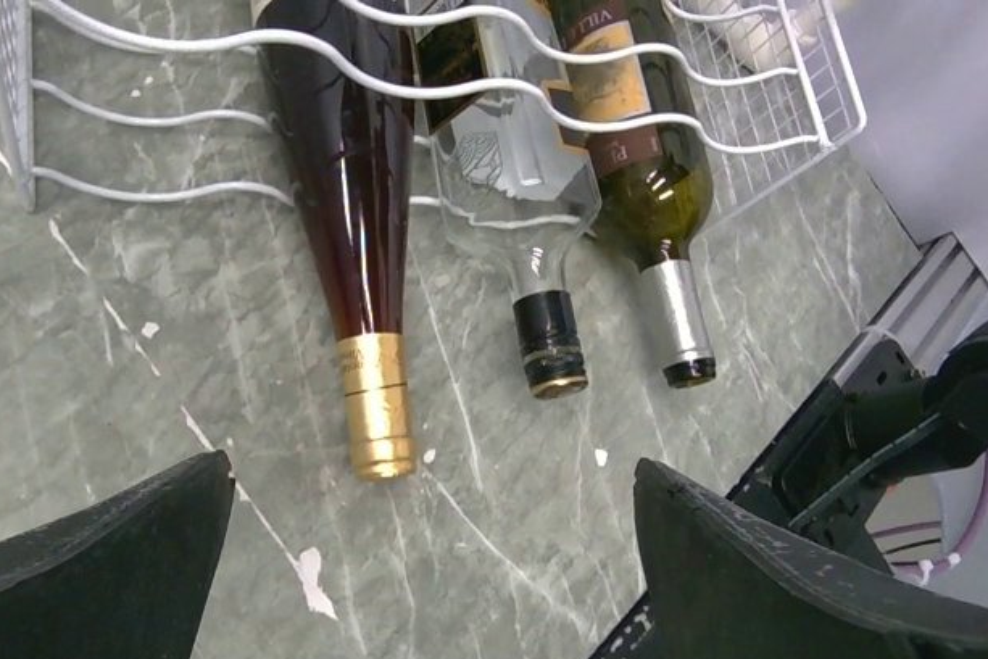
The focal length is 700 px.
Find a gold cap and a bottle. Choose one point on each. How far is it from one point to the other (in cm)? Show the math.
Gold cap: at (368, 353), depth ≈ 30.4 cm
Bottle: at (344, 128), depth ≈ 30.7 cm
Gap in the image plane ≈ 10.1 cm
Depth gap = 30.7 - 30.4 = 0.3 cm
Distance = sqrt(gap in the image plane^2 + depth gap^2) = sqrt(10.1^2 + 0.3^2) = 10.1 cm
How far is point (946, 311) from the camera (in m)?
0.606
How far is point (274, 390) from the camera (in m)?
0.325
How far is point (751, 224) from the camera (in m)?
0.519
